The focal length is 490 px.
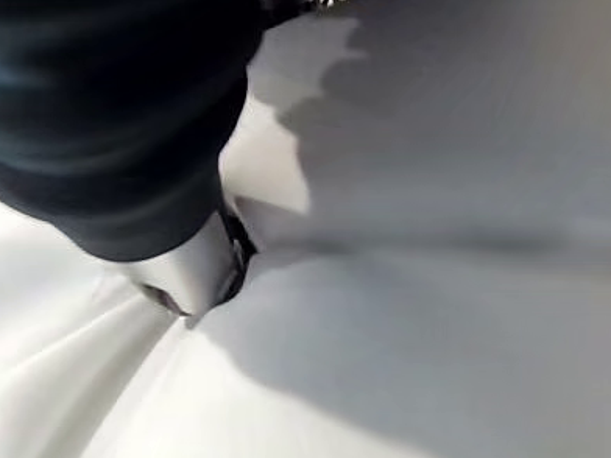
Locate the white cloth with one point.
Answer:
(493, 374)

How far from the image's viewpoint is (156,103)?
2.68 inches

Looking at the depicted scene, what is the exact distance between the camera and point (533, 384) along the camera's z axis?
0.118m

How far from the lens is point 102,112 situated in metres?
0.064

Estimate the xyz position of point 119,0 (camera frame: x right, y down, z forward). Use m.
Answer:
(-0.021, -0.026, 0.053)

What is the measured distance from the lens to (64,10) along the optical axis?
0.051m

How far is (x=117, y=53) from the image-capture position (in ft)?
0.202

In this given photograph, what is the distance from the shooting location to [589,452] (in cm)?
11.7

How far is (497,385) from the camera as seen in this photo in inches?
4.69

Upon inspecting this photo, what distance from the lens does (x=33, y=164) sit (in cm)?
7.2
